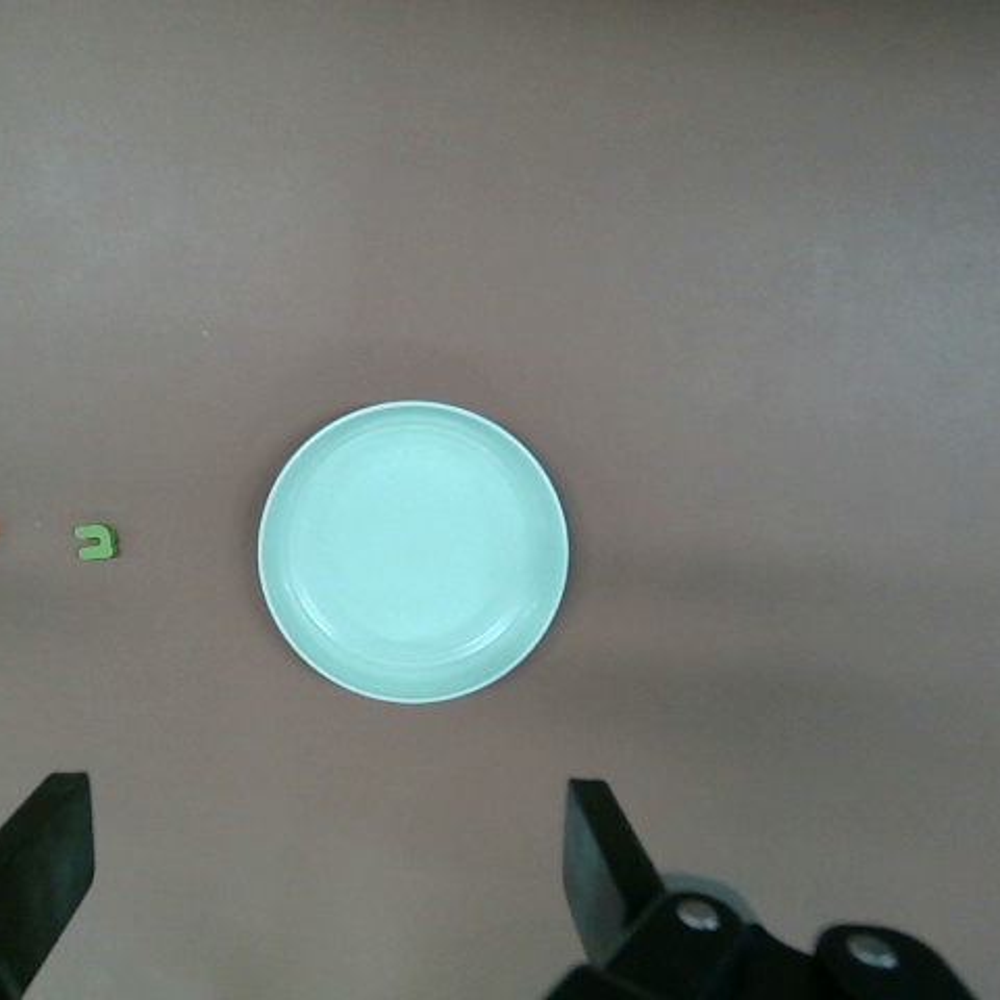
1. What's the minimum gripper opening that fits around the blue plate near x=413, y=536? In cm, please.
19.8 cm
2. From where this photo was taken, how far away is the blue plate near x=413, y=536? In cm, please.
53.2 cm
